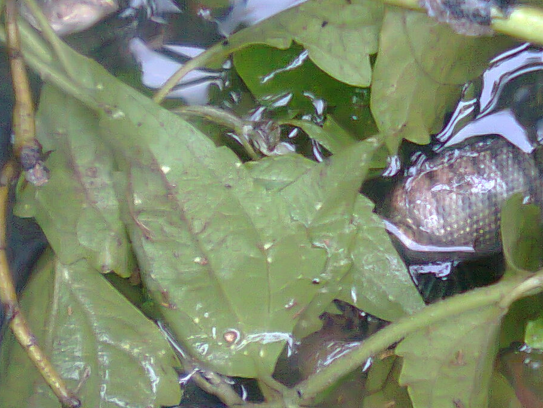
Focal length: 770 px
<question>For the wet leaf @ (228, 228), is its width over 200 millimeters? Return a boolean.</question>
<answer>false</answer>
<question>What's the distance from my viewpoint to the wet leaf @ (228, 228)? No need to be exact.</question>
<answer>It's 234 millimeters away.</answer>
